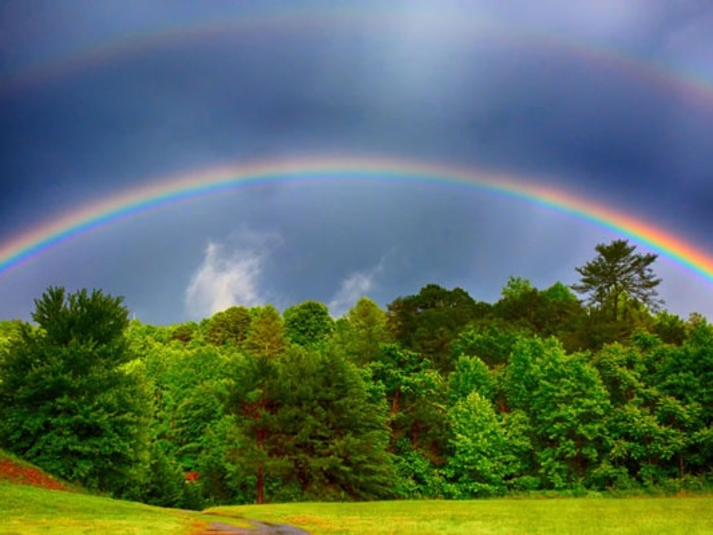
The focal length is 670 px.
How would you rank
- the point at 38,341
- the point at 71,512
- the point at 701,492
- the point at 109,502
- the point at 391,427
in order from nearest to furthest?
1. the point at 71,512
2. the point at 109,502
3. the point at 38,341
4. the point at 701,492
5. the point at 391,427

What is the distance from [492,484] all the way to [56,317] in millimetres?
45842

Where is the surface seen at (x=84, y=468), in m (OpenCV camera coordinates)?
(-18.92, 14.04, 46.05)

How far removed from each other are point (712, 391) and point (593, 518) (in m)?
44.1

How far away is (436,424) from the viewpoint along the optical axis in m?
71.1

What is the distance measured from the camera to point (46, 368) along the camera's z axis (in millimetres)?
46752

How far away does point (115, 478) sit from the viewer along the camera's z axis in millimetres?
49816

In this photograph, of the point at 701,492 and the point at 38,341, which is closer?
the point at 38,341

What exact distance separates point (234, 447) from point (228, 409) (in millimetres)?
4815

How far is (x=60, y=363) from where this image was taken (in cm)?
4708

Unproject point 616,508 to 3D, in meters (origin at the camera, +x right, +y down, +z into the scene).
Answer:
(14.05, 13.09, 36.31)

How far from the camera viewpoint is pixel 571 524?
26.4 meters

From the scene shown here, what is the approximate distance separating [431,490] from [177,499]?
26.1 m

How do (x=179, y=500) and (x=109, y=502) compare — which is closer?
(x=109, y=502)

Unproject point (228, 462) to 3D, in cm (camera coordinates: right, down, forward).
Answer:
(-1277, 1937, 6597)

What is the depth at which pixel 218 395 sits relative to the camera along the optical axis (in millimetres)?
64588

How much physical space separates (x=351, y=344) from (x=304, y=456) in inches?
916

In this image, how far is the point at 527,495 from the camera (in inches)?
2575

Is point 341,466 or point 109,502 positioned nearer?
point 109,502

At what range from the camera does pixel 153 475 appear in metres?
65.6

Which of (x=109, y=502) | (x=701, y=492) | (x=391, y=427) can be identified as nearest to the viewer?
(x=109, y=502)

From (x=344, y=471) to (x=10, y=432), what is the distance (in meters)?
26.7

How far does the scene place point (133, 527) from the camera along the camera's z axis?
23287 mm
